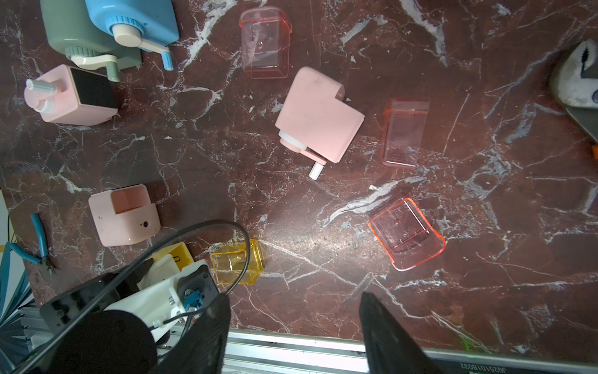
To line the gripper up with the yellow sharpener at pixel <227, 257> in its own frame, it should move 0.10 metres left and 0.15 metres down.
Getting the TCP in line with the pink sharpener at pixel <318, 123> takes 0.02 metres right and 0.05 metres up.
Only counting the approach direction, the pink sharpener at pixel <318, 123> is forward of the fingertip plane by 0.14 metres.
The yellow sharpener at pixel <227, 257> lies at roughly 0.32 metres from the camera.
